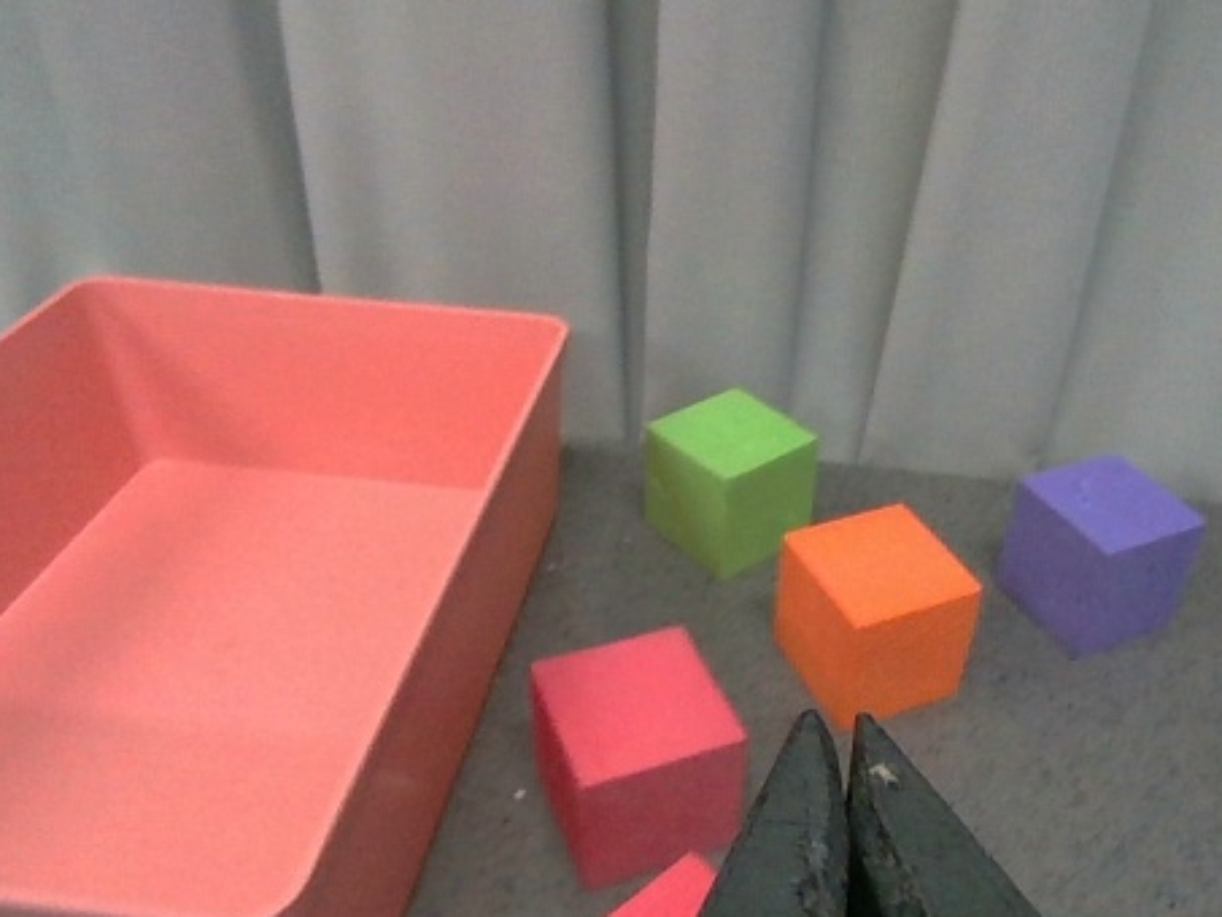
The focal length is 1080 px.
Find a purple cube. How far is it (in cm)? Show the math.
Location: (1096, 556)
Opposite edges: (1018, 496), (1171, 611)
Span in pixels = sqrt((1171 - 1018)^2 + (611 - 496)^2) = 191 px
True span: about 8.9 cm
Distance = focal length * true span / span in pixels = 1080 * 8.9 / 191 = 50.3 cm
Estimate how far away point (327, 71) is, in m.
0.510
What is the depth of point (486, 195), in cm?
53.6
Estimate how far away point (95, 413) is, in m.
0.525
